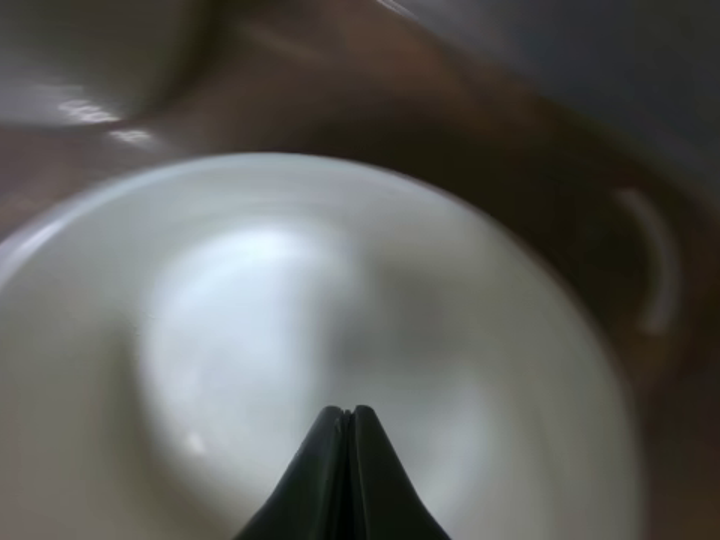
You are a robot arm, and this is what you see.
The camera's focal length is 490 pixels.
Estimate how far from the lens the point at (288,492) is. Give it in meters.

The depth is 0.064 m.

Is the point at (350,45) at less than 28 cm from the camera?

yes

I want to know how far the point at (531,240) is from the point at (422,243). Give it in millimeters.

30 mm

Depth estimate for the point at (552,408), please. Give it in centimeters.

Close to 13.1 cm.

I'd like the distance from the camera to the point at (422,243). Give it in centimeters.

I'd say 12.1 cm.

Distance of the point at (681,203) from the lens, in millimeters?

Around 129 mm.

